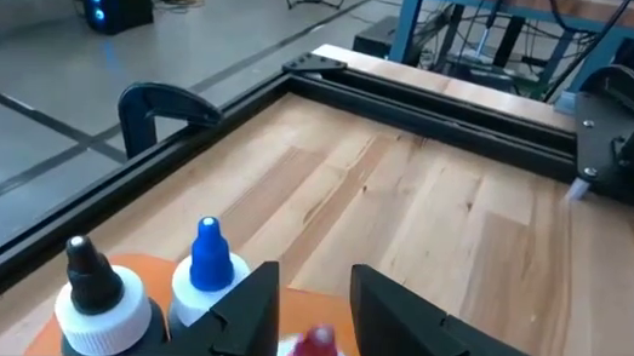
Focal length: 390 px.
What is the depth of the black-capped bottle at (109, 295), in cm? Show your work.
Real span ~ 3.0 cm
Opposite edges: (57, 299), (146, 293)
Span in the image = sqrt((146 - 57)**2 + (299 - 293)**2) = 89 px
Distance from the camera = focal length * real span / span in the image = 390 * 3.0 / 89 = 13.1 cm
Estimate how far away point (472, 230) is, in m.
0.322
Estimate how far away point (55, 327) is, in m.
0.229
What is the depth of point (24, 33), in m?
2.862
